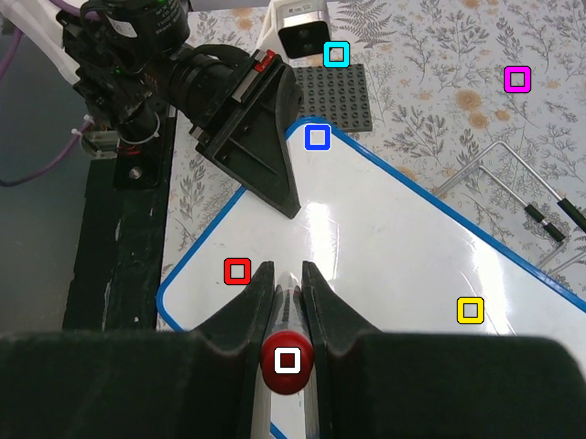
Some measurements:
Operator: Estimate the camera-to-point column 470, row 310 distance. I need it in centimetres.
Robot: 22.7
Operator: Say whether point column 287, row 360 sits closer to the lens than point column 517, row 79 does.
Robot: Yes
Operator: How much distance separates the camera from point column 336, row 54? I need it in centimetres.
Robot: 60.6
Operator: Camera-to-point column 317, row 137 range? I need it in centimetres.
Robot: 27.2
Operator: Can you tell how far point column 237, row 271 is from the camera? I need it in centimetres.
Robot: 27.2
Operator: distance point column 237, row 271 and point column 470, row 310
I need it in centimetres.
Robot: 16.2
